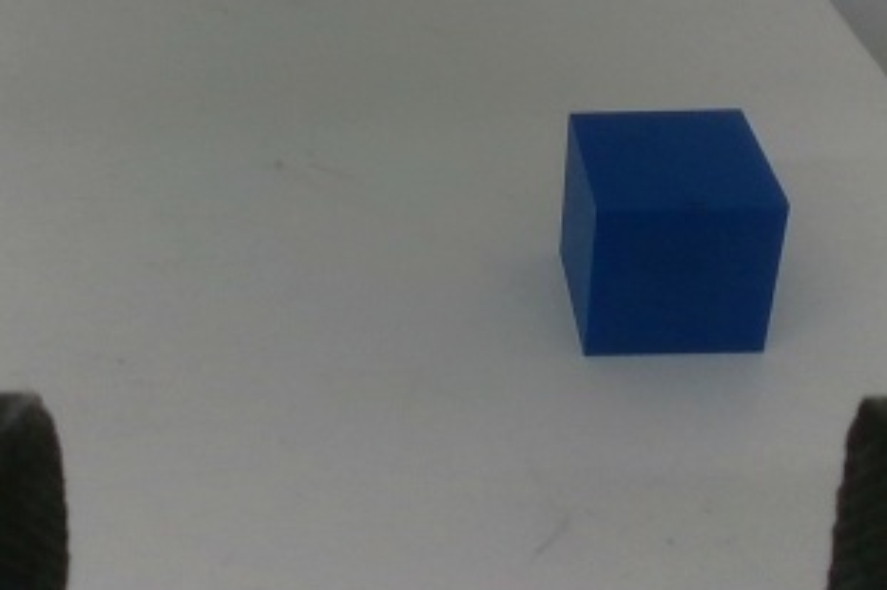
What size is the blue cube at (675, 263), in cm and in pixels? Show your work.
True size ~ 6.9 cm
Edge pixels: (675, 112), (675, 352)
Apparent size = 352 - 112 = 240 px
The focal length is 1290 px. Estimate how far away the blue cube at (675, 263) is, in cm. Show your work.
Distance = focal length * true size / apparent size = 1290 * 6.9 / 240 = 37.1 cm
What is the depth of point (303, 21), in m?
0.549
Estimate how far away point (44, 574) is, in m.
0.111
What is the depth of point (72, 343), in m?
0.373
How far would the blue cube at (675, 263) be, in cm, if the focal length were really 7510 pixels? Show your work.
Distance = focal length * true size / apparent size = 7510 * 6.9 / 240 = 215.9 cm
